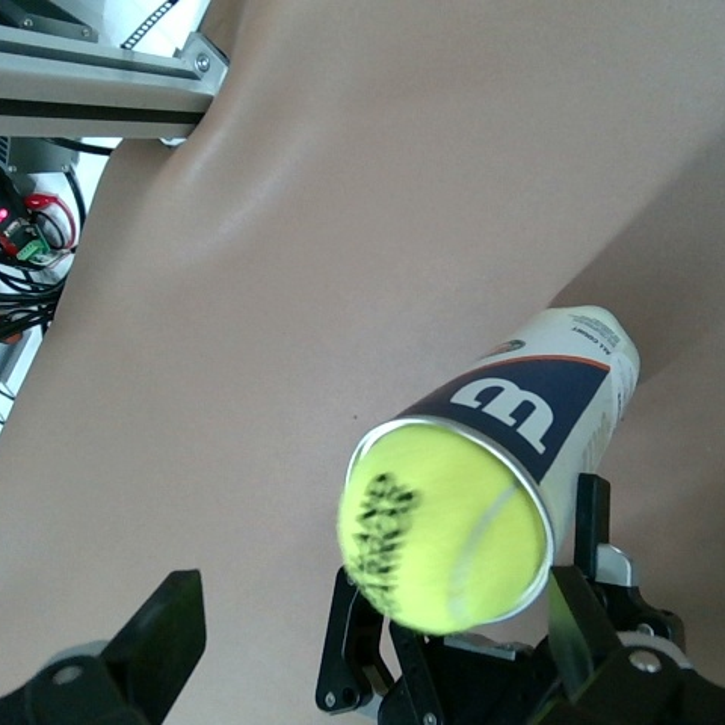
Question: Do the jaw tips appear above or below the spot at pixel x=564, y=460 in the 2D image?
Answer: Below.

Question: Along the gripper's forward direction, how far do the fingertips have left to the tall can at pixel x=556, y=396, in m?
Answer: Approx. 0.063 metres.

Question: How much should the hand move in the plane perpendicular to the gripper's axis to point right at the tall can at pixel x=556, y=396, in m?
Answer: Right 0.065 metres, then up 0.041 metres.

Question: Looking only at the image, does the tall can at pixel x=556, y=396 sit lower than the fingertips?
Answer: No.

